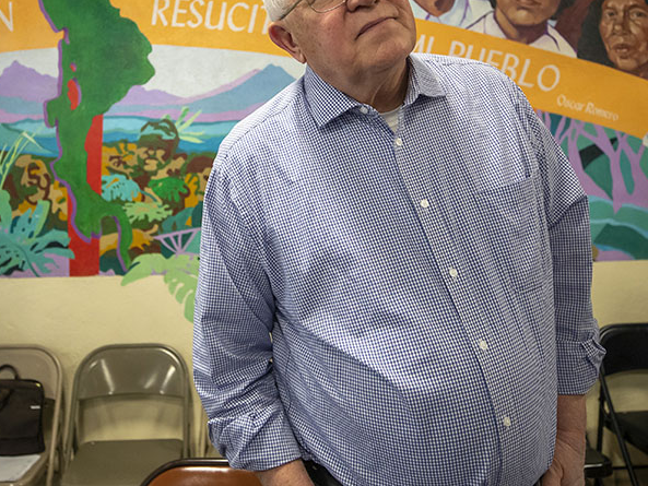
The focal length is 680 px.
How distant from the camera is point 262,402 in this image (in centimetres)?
131

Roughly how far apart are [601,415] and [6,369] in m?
2.72

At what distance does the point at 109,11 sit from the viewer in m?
2.97

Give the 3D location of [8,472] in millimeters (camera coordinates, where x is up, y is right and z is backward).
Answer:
(-892, -1233, -2681)

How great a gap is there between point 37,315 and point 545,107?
2533 mm

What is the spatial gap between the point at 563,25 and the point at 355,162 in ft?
7.55

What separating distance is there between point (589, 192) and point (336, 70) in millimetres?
2337

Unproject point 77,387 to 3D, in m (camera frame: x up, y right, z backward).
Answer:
(-0.63, -1.09, -3.02)

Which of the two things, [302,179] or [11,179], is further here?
[11,179]

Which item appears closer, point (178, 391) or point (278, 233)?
point (278, 233)

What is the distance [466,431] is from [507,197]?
427 mm

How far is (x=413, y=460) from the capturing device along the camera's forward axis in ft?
3.90

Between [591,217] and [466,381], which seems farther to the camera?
[591,217]

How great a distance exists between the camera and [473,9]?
307 cm

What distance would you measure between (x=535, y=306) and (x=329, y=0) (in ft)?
2.20

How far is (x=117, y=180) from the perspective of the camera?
9.98 feet

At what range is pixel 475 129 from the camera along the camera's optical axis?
1.31 meters

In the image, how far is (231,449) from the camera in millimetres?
1298

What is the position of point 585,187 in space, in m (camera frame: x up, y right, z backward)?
(0.26, 1.21, -3.17)

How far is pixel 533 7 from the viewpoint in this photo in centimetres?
309

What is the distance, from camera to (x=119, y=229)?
10.1ft
